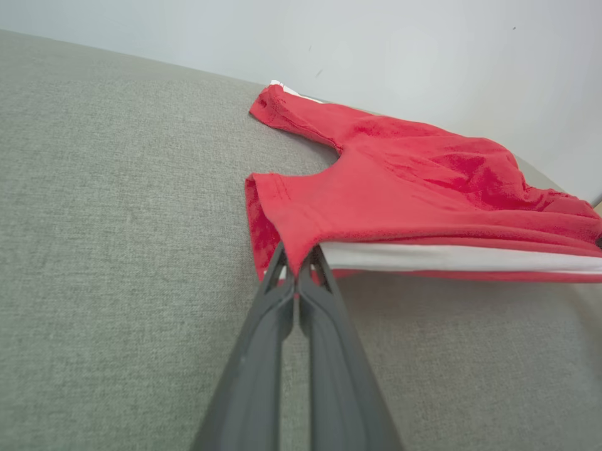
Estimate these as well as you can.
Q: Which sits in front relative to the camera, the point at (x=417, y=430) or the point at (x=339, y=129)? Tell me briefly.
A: That's the point at (x=417, y=430).
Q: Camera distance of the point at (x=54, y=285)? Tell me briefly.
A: It's 12.5 centimeters away.
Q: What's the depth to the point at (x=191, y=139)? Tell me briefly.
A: The depth is 22.7 centimeters.
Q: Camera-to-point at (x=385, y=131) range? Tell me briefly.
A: I'd estimate 33.4 centimeters.
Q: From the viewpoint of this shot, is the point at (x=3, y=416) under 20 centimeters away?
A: Yes
